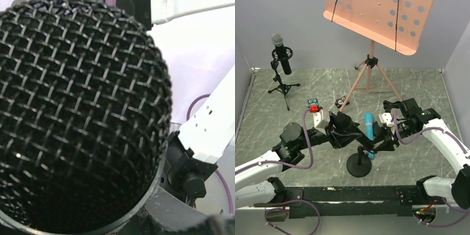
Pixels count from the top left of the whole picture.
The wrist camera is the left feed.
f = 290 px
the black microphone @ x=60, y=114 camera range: 6.8 centimeters
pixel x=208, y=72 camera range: 71.0 centimeters
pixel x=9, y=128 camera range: 6.6 centimeters
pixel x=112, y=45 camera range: 7.4 centimeters
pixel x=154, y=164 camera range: 7.5 centimeters
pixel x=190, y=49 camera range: 68.4 centimeters
